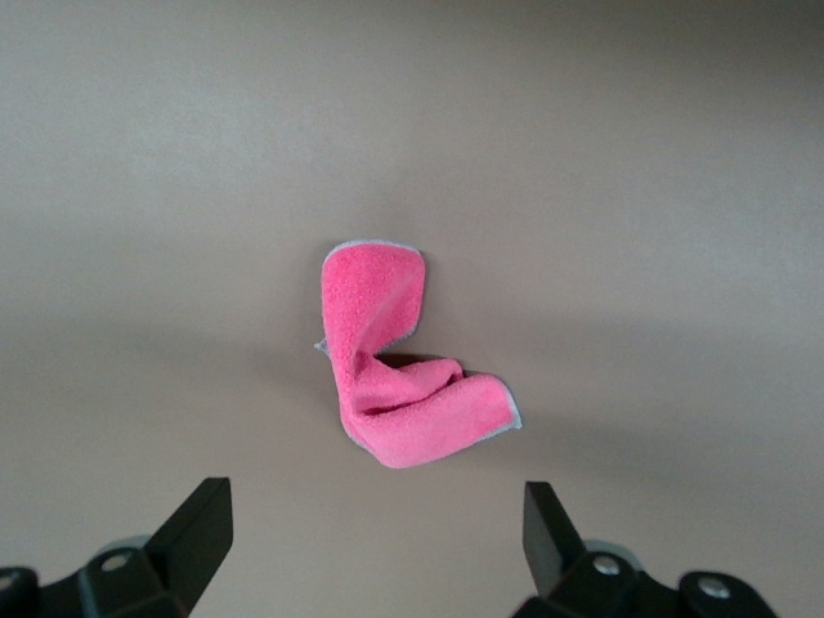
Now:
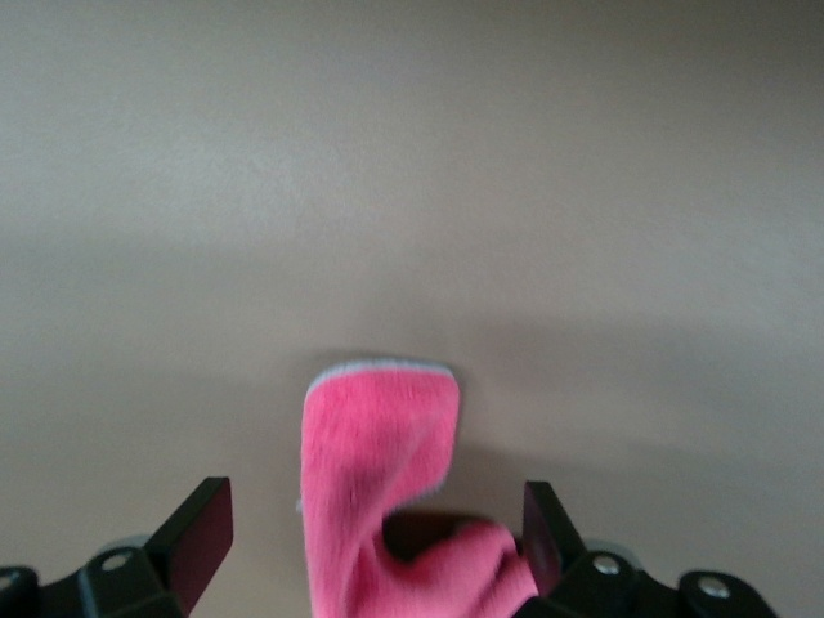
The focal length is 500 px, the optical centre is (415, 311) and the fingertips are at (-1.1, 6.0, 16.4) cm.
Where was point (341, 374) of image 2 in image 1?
[348, 245]
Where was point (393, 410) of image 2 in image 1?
[381, 266]
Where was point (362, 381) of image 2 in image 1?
[361, 250]
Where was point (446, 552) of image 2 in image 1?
[415, 365]
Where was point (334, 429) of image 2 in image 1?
[344, 278]
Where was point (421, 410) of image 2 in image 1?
[400, 268]
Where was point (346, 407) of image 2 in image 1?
[352, 264]
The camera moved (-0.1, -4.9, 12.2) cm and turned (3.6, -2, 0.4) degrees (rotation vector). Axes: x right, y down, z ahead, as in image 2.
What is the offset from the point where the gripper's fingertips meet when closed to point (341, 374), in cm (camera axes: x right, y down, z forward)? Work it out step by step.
Same point in image 1: (348, 245)
Lens distortion: small
Without the rotation = (348, 245) rotated by (-3.6, 2, -0.4) degrees = (366, 277)
Parallax in y = 277 − 374 = -97 px
Pixels from centre = 277 − 311 = -34 px
Depth = (focal length × move down − pixels from centre × move ahead) / parallax = (500 × (-4.9) − (-34) × 12.2) / (-97) = (-2450 − (-414.8)) / (-97) = -2035.2 / (-97) = 21.0 cm
Right of the camera = (x − centre x) × depth / focal length = (341 − 415) × 21.0 / 500 = -3.1 cm
Down from the camera = (y − centre y) × depth / focal length = (374 − 311) × 21.0 / 500 = 2.6 cm
From the fingertips = (right, down, depth) − fingertips = (-3.1, 2.6, 21.0) − (-1.1, 6.0, 16.4) = (-2.0, -3.4, 4.6) cm
Between the fingers? no
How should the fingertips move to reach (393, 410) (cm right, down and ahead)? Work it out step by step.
Same point in image 1: (381, 266)
Lens distortion: small
Without the rotation = (381, 266) rotated by (-3.6, 2, -0.4) degrees = (398, 298)
Parallax in y = 298 − 410 = -112 px
Pixels from centre = 298 − 311 = -13 px
Depth = (focal length × move down − pixels from centre × move ahead) / parallax = (500 × (-4.9) − (-13) × 12.2) / (-112) = (-2450 − (-158.6)) / (-112) = -2291.4 / (-112) = 20.5 cm
Right of the camera = (x − centre x) × depth / focal length = (393 − 415) × 20.5 / 500 = -0.9 cm
Down from the camera = (y − centre y) × depth / focal length = (410 − 311) × 20.5 / 500 = 4.1 cm
From the fingertips = (right, down, depth) − fingertips = (-0.9, 4.1, 20.5) − (-1.1, 6.0, 16.4) = (0.2, -1.9, 4.1) cm
Between the fingers? no
